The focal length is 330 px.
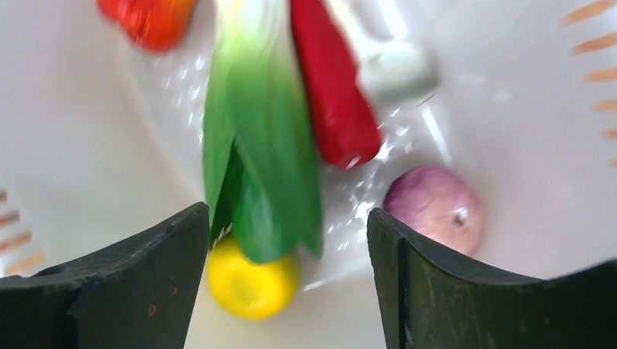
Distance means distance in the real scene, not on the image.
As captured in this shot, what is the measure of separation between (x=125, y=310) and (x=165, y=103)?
0.232m

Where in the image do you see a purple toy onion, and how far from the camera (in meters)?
(435, 207), 0.213 meters

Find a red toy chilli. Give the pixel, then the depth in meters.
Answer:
(333, 104), 0.212 meters

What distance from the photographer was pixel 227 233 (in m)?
0.232

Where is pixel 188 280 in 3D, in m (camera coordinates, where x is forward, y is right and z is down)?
(0.122, -0.045, 0.040)

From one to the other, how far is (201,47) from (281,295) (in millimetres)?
204

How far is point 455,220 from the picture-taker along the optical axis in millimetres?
213

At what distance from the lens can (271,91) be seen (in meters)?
0.201

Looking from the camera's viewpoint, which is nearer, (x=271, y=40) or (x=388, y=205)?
(x=271, y=40)

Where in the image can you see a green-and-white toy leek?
(263, 157)

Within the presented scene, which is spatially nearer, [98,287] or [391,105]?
[98,287]

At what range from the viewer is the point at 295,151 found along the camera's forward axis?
7.97 inches

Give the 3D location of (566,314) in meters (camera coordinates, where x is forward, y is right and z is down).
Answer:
(0.041, 0.032, 0.017)

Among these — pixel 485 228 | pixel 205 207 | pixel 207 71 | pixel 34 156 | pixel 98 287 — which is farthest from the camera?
pixel 207 71

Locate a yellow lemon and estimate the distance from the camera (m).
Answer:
(253, 284), 0.232 m

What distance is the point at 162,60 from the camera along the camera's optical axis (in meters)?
0.270

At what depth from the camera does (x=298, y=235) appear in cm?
20.5

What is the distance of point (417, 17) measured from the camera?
226 millimetres

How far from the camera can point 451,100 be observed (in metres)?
0.238

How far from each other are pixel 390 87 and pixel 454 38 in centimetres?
4.9

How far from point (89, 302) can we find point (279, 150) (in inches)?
5.59
